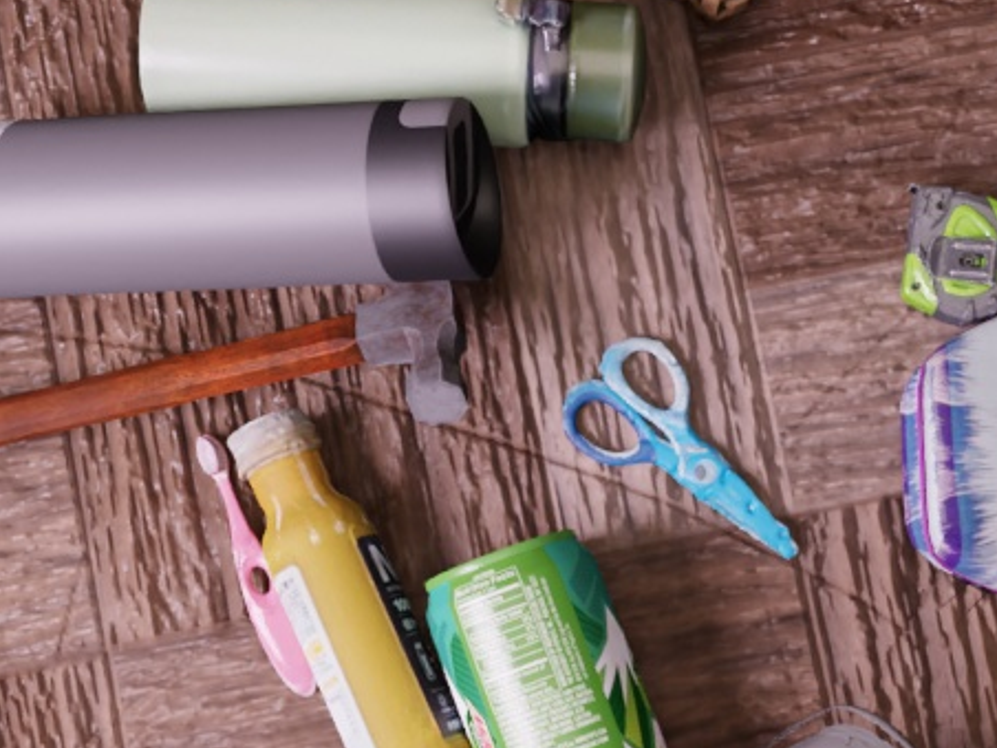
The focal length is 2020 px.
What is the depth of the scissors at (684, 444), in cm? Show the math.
Edges: (639, 336), (784, 559)
Actual span parallel to the image plane ≈ 12.8 cm
Span in pixels = √((784 − 639)² + (559 − 336)²) = 266 px
Distance = focal length × actual span / span in pixels = 2020 × 12.8 / 266 = 97.2 cm
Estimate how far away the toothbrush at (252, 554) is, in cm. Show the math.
Edges: (198, 436), (301, 696)
Actual span parallel to the image plane ≈ 13.3 cm
Span in pixels = √((301 − 198)² + (696 − 436)²) = 280 px
Distance = focal length × actual span / span in pixels = 2020 × 13.3 / 280 = 96.0 cm
